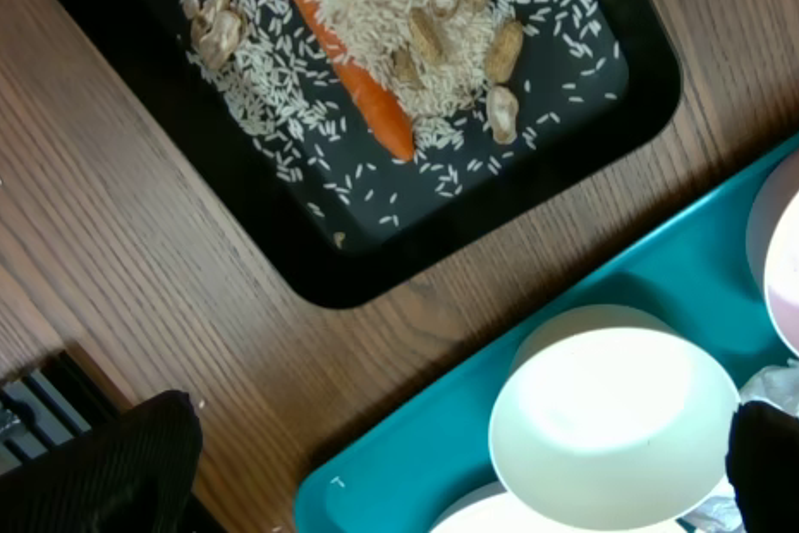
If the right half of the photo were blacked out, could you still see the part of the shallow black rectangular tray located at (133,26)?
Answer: Yes.
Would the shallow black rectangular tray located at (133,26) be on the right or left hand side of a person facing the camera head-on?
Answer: Right.
